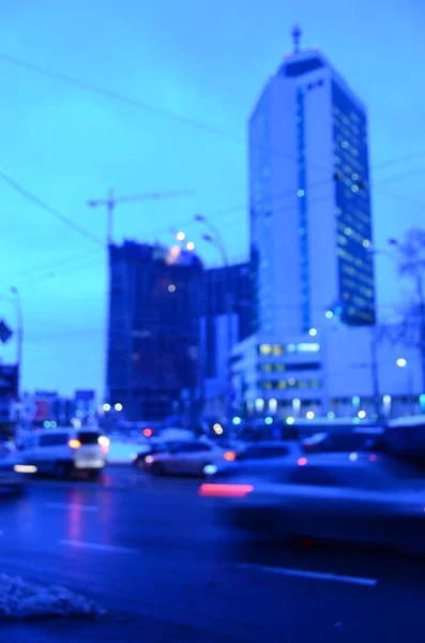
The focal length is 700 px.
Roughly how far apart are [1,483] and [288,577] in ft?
38.0

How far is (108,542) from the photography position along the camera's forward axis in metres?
10.7

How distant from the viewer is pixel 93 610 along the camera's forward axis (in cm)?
623

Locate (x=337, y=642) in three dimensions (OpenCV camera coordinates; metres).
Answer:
(0.99, 2.54, 5.55)

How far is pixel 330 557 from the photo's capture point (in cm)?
914

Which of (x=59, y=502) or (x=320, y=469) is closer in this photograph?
(x=320, y=469)

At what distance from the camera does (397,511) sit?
29.6ft

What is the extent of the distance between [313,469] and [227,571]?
7.21ft

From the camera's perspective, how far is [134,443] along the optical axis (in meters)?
43.8

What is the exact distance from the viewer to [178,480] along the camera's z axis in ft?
74.1

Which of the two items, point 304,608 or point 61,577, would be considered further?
point 61,577

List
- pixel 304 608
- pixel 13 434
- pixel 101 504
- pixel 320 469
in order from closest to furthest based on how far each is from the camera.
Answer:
pixel 304 608, pixel 320 469, pixel 101 504, pixel 13 434

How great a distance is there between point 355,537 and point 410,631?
351 cm

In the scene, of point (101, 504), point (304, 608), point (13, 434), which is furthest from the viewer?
point (13, 434)

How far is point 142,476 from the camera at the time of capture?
82.4 feet

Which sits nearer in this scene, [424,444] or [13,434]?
[424,444]

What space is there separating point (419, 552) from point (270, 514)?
2117 mm

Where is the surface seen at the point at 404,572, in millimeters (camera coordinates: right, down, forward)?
(2214, 2901, 8109)

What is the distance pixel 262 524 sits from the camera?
33.0 feet

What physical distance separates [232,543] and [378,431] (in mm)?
12540

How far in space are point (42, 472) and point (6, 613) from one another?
18.4m

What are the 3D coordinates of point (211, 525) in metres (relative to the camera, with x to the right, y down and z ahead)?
(-0.02, 3.56, 12.24)

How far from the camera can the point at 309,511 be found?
9.69 metres
